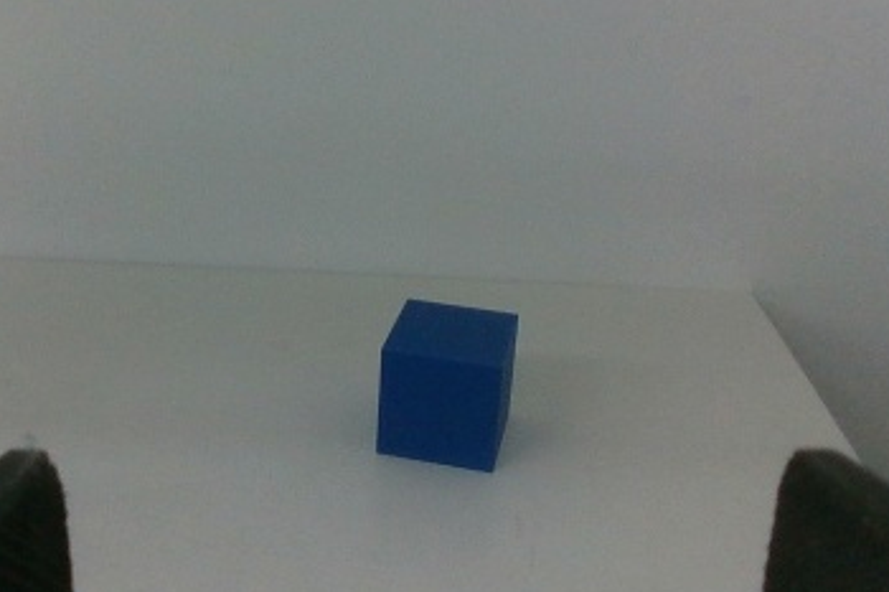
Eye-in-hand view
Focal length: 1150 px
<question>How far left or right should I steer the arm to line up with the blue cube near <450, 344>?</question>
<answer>3.2 cm right</answer>
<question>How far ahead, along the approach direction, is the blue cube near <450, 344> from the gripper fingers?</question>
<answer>32.5 cm</answer>
